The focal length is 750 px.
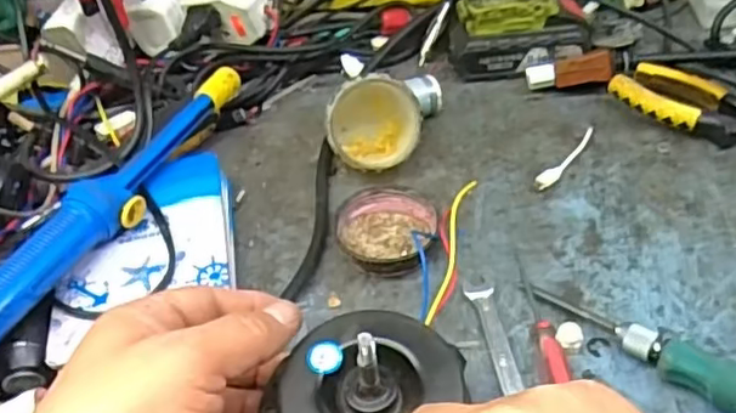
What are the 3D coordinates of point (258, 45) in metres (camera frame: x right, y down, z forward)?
(-0.084, -0.123, 0.573)

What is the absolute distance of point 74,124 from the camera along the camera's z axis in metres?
0.540

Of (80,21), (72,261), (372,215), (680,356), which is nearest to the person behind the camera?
(680,356)

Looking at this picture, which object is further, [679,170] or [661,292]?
[679,170]

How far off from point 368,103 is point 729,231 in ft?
0.785

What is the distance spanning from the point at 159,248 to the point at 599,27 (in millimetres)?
370

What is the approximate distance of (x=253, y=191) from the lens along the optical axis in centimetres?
50.6

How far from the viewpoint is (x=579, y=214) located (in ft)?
1.527

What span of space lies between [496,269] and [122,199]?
0.220 meters

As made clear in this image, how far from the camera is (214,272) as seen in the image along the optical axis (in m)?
0.411

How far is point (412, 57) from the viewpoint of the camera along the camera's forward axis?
0.601 meters

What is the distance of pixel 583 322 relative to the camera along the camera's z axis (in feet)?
1.312

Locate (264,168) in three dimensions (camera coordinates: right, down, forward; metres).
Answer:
(-0.073, -0.027, 0.524)

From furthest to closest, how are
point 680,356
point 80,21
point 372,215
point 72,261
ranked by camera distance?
point 80,21 > point 372,215 > point 72,261 > point 680,356

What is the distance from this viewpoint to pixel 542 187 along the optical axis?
48.4 cm

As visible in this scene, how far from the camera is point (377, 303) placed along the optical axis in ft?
1.407

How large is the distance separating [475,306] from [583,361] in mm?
64

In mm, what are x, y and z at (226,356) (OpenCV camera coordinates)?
(-53, 56, 281)

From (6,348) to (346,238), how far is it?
0.632ft

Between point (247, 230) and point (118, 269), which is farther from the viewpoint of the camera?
point (247, 230)

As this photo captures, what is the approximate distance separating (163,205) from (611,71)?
0.325m

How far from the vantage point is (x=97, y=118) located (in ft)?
1.834

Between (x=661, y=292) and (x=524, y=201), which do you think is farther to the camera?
(x=524, y=201)
